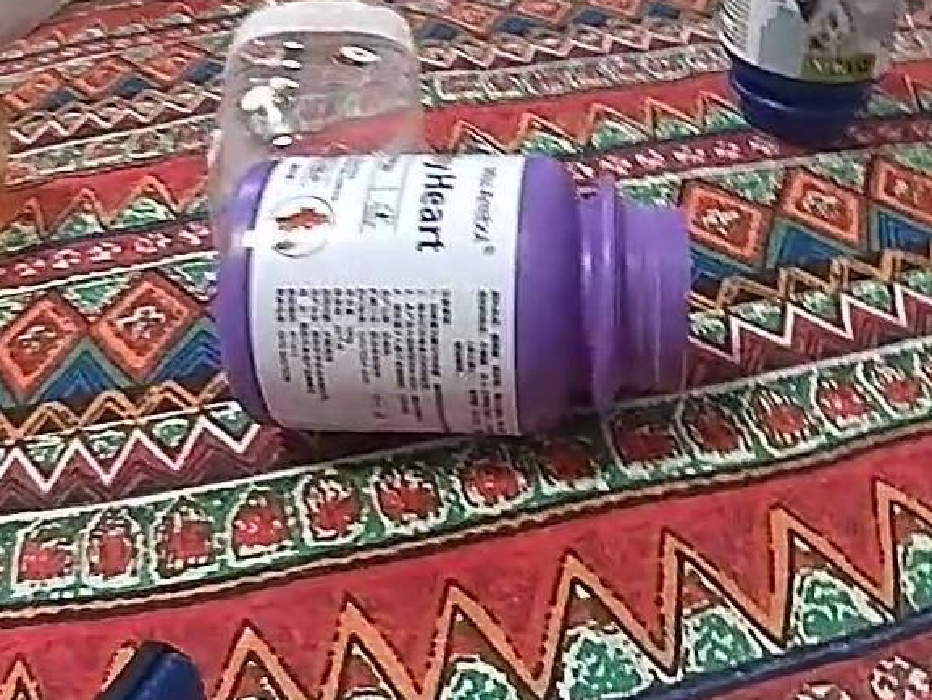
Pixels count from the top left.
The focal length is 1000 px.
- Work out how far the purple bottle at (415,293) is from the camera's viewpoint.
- 7.5 inches
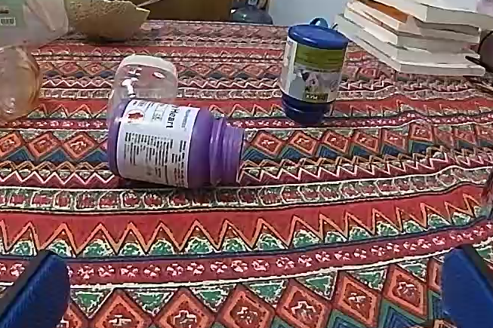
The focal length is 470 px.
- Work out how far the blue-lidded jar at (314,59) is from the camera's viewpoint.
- 17.7 inches
